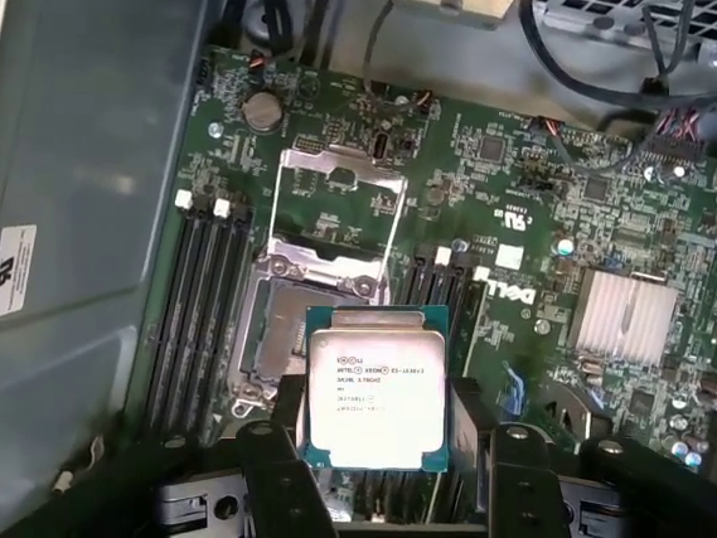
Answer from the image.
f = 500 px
What's the finned heatsink near (620,311)'s width? Tell me briefly.
It's about 4.5 cm across.
What's the depth of the finned heatsink near (620,311) in this frame? Tell me briefly.
That's 25.2 cm.
How distant is the cpu cover near (339,158) from the finned heatsink near (620,311)? Tell me briefly.
About 16.5 cm, straight-line.
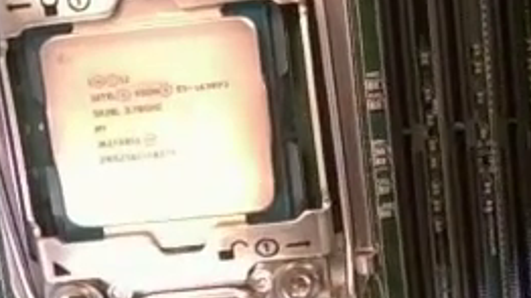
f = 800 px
What's the cpu near (155,122)'s width? Tell me briefly.
It's about 4.3 cm across.
What's the depth of the cpu near (155,122) in this frame? Tell me briefly.
That's 15.2 cm.
How distant is the shut cover near (270,250) from the cpu near (155,122)? Tell me briefly.
About 3.3 cm, straight-line.
